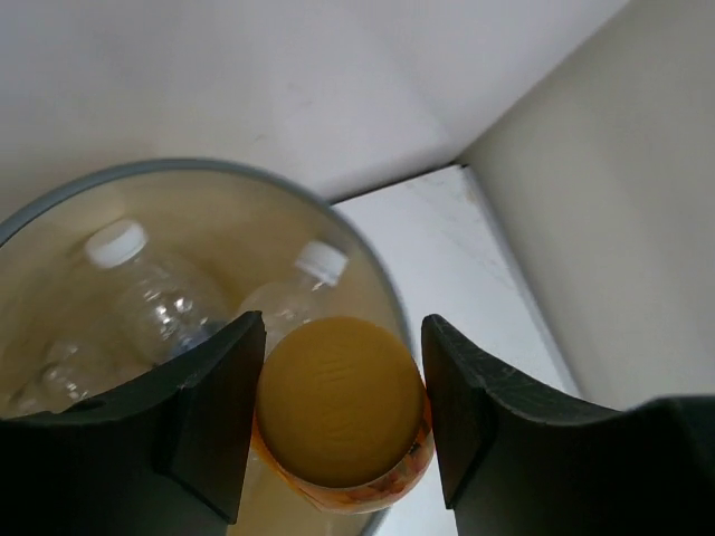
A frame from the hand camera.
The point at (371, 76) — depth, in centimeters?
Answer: 34 centimeters.
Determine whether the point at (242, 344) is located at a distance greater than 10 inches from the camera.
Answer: No.
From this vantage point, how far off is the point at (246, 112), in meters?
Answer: 0.30 meters.
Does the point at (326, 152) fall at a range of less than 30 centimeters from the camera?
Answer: No.
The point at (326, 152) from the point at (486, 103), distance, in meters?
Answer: 0.26 meters.
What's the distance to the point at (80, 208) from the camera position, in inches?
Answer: 8 inches.
